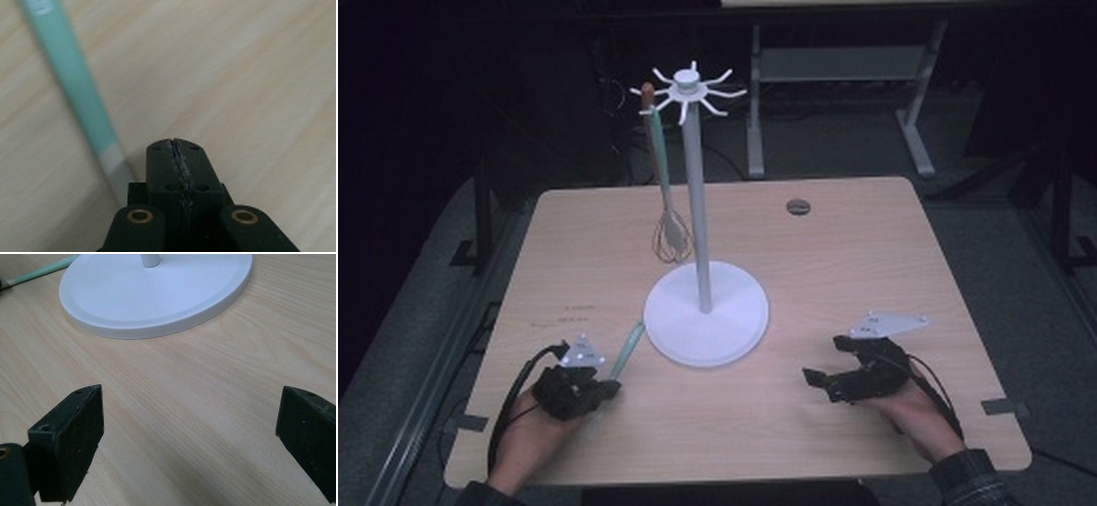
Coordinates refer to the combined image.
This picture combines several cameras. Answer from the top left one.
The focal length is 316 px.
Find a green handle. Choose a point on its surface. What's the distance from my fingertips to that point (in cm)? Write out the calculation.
Where the fingertips would meet: at (171, 167), depth: about 11.4 cm
Green handle: at (68, 81), depth: about 12.5 cm
Ahead = object depth - fingertip depth = 12.5 - 11.4 = 1.1 cm
Right of the fingertips: about -4.0 cm
Down from the fingertips: about -3.3 cm
Straight-line distance = sqrt(ahead^2 + right^2 + down^2) = sqrt(1.1^2 + (-4.0)^2 + (-3.3)^2) = 5.3 cm
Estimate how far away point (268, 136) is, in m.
0.12
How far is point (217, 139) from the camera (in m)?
0.12
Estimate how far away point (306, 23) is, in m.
0.14
